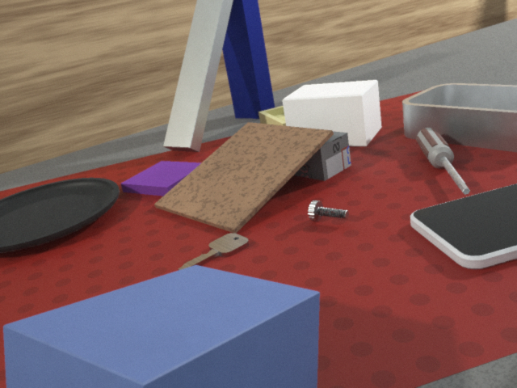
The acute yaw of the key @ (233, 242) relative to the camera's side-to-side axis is 40°.
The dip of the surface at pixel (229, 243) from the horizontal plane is 1°.
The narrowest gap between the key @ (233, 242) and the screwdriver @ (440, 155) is 146 millimetres.
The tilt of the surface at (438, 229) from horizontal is 1°.
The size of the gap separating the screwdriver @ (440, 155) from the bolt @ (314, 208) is 76 millimetres.
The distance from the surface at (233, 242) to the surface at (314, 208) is 61 millimetres.
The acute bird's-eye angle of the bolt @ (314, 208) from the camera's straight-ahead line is 52°.
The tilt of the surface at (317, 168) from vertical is 0°.
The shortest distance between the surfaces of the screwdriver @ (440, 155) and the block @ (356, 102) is 48 millimetres.
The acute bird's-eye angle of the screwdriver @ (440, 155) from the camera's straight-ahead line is 9°.
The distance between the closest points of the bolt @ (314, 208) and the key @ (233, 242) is 45 millimetres.
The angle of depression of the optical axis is 22°.
